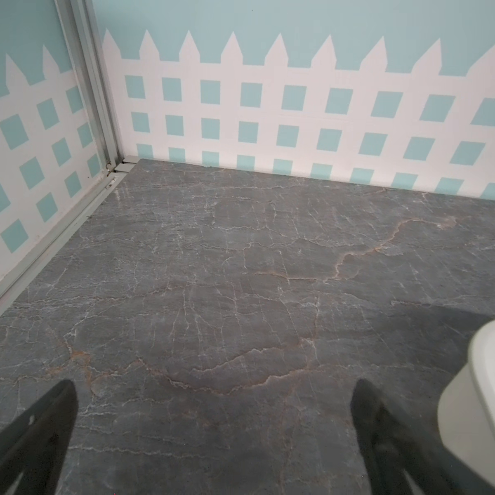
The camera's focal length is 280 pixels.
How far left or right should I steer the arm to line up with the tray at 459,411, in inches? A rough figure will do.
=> 5 to the right
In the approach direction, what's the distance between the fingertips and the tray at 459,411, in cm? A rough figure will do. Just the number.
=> 3
